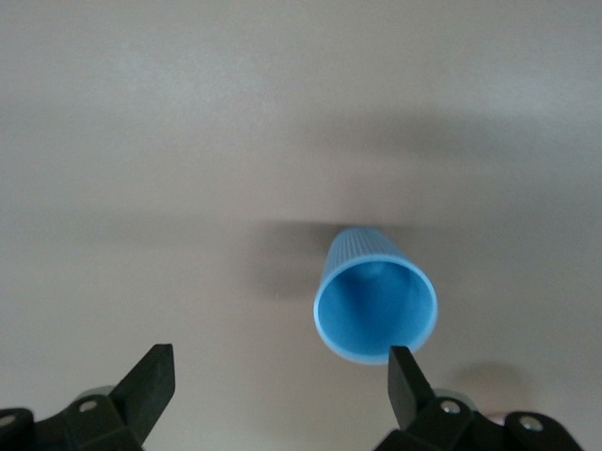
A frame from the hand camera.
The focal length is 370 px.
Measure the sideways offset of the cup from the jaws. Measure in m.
right 0.071
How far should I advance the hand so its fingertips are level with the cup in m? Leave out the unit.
0.149
